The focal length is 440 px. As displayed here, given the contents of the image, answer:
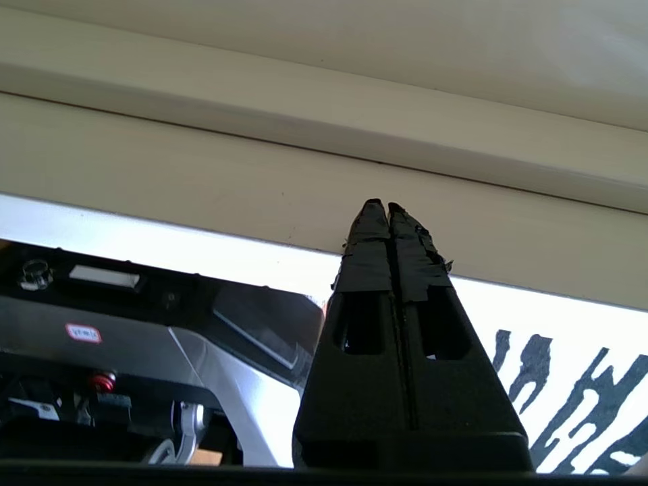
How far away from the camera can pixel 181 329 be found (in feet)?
1.318

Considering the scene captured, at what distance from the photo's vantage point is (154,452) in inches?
18.07

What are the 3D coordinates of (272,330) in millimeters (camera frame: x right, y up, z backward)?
(-55, -93, -464)

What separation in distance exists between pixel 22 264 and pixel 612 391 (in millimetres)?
887

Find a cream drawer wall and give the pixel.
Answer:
(248,183)

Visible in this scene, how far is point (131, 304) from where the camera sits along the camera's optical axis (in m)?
0.414

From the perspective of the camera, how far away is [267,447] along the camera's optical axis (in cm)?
51.1

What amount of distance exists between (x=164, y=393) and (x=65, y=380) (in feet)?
0.354

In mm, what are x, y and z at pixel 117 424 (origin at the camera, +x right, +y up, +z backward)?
(-231, -203, -493)

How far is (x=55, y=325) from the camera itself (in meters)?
0.424

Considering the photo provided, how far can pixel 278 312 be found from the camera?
0.488 metres

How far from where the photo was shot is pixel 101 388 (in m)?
0.471

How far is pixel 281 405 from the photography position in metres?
0.469

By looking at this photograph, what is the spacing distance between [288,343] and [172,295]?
0.134 metres

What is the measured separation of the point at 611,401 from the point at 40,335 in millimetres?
870
